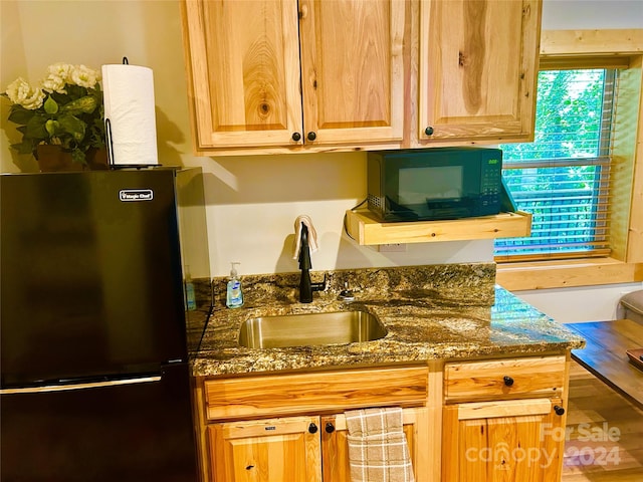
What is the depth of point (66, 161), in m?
1.660
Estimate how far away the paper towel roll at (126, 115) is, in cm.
143.6
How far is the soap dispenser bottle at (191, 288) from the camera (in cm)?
149.4
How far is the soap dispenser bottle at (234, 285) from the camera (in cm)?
200.4
